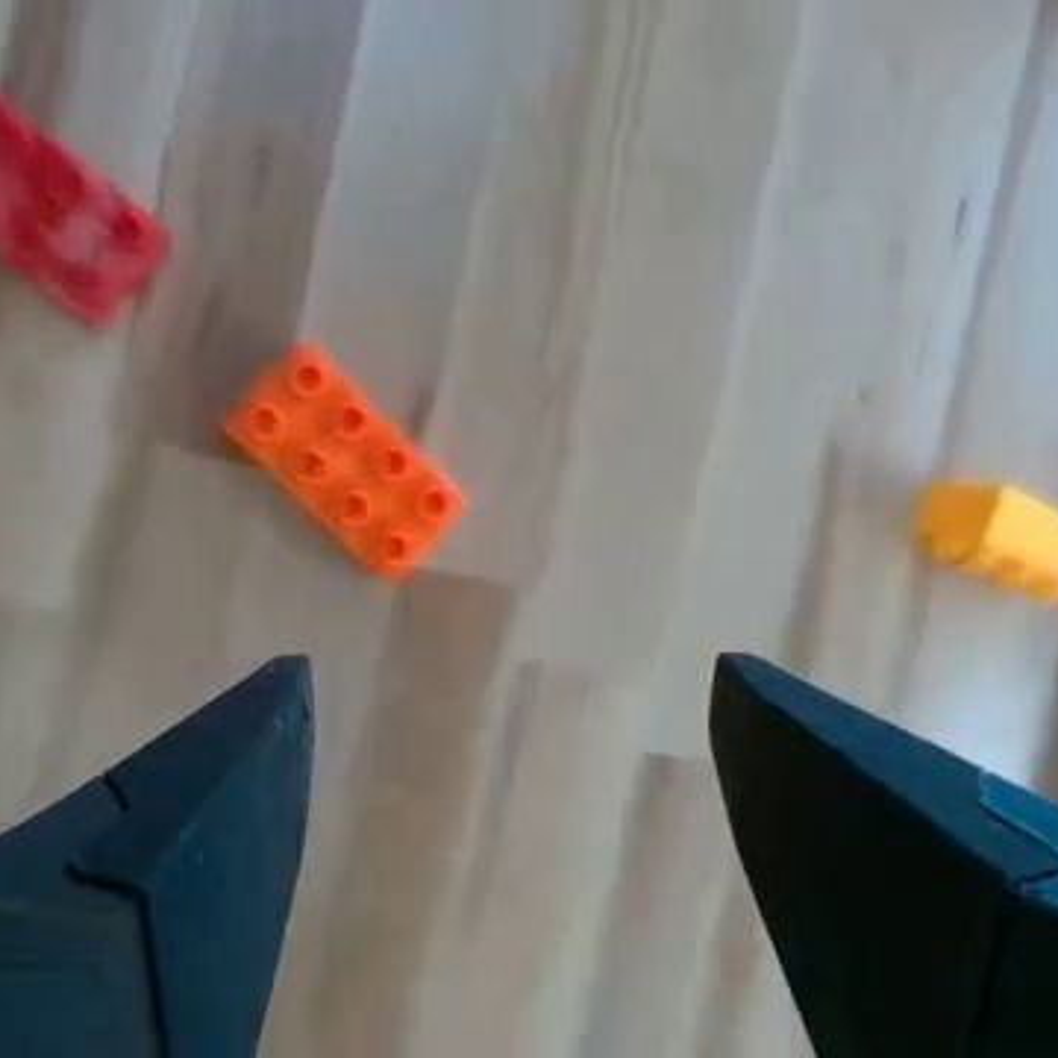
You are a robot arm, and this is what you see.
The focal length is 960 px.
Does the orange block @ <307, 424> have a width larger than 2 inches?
No.
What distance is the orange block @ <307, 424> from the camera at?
9.8 inches.
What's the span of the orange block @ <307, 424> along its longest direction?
2.5 inches.
